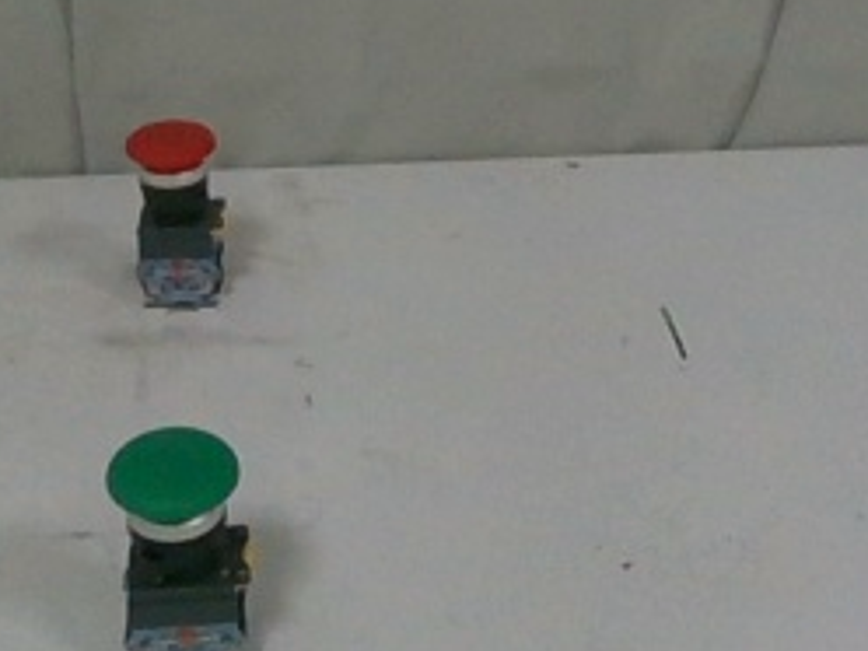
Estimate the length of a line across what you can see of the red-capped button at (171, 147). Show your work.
Real size ≈ 3.7 cm
Edges: (127, 147), (215, 147)
Apparent size = 215 − 127 = 88 px
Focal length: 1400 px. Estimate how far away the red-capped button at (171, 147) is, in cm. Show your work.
Distance = focal length × real size / apparent size = 1400 × 3.7 / 88 = 58.9 cm
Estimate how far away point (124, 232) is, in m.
0.668
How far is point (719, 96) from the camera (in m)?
0.697
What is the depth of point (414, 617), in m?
0.449
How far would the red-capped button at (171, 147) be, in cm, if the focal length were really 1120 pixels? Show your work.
Distance = focal length × real size / apparent size = 1120 × 3.7 / 88 = 47.1 cm
